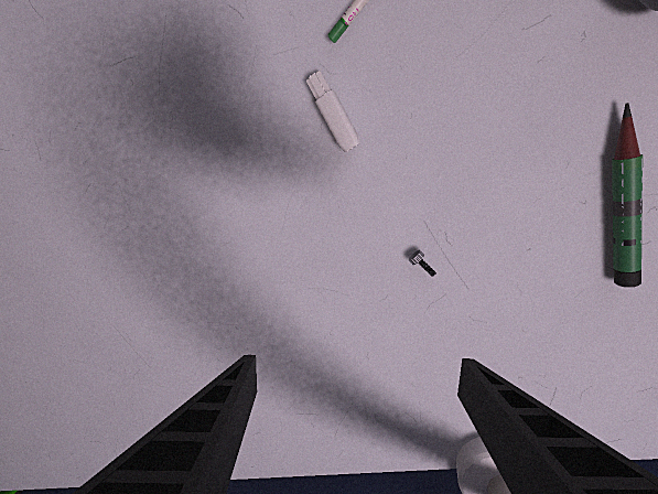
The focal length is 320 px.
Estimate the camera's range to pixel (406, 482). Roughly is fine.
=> I'd say 46 centimetres.
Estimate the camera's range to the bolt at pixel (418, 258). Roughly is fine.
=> I'd say 24 centimetres.
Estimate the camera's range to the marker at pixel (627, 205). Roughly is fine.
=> I'd say 20 centimetres.
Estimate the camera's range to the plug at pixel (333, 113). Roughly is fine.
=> I'd say 22 centimetres.
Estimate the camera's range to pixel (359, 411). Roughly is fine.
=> I'd say 33 centimetres.
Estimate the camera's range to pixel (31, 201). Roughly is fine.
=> I'd say 35 centimetres.
